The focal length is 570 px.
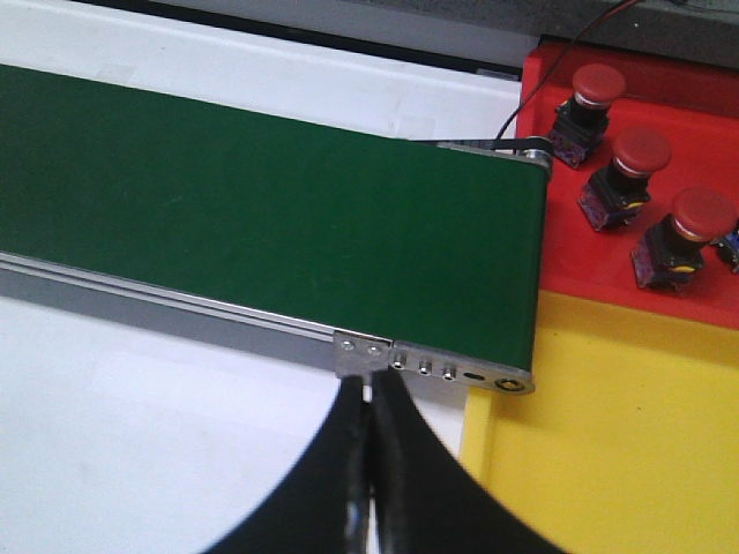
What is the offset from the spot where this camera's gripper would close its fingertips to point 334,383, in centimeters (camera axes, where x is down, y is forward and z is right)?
(4.7, 25.9, -2.4)

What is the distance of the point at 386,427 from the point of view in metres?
0.09

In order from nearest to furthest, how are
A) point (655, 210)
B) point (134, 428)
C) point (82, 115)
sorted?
point (134, 428)
point (82, 115)
point (655, 210)

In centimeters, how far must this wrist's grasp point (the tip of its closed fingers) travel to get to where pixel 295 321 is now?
21.0

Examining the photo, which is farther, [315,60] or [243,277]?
[315,60]

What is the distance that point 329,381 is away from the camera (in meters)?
0.38

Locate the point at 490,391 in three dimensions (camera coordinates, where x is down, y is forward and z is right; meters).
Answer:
(0.076, 0.339, 0.074)

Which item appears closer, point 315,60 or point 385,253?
point 385,253

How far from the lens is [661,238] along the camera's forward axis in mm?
386

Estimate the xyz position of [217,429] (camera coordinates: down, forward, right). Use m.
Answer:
(0.104, 0.357, -0.093)

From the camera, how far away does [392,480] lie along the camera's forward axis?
78 mm

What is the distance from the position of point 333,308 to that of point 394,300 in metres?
0.04

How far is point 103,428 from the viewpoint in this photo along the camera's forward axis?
356 mm

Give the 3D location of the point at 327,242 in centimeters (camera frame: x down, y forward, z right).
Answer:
(-1.3, 34.8, -2.4)

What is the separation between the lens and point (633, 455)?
1.148ft

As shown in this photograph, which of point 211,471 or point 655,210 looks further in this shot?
point 655,210

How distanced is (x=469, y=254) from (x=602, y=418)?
0.14m

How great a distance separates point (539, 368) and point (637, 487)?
8.7 cm

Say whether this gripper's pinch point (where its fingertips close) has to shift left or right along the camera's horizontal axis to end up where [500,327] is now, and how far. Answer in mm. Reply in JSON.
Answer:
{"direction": "right", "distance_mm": 73}

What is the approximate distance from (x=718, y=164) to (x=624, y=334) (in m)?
0.20

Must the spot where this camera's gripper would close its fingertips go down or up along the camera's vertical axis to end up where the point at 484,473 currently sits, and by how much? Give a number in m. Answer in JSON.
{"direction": "down", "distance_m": 0.090}

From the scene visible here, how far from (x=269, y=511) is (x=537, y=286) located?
0.29 m

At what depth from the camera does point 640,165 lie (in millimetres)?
378

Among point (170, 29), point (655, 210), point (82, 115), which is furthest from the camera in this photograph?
point (170, 29)

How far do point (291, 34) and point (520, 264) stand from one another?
354mm

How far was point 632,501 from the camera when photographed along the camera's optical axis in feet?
1.10

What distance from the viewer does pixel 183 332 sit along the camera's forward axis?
1.282 feet
